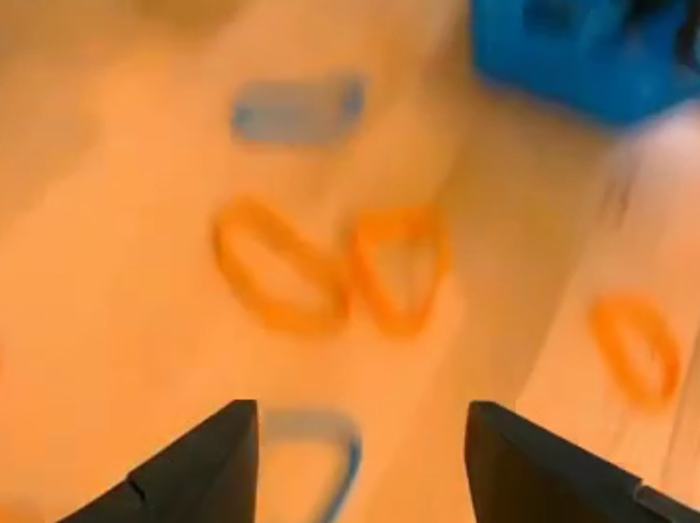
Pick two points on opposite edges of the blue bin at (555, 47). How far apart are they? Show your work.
Physical span ≈ 11.2 cm
Opposite edges: (473, 44), (675, 44)
Span in pixels = 675 − 473 = 202 px
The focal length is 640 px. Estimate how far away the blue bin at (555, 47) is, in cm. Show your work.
Distance = focal length × physical span ÷ span in pixels = 640 × 11.2 ÷ 202 = 35.5 cm
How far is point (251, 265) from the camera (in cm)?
28.8
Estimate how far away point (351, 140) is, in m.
0.336
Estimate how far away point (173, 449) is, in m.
0.084
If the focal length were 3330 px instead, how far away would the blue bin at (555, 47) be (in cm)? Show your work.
Distance = focal length × physical span ÷ span in pixels = 3330 × 11.2 ÷ 202 = 184.6 cm
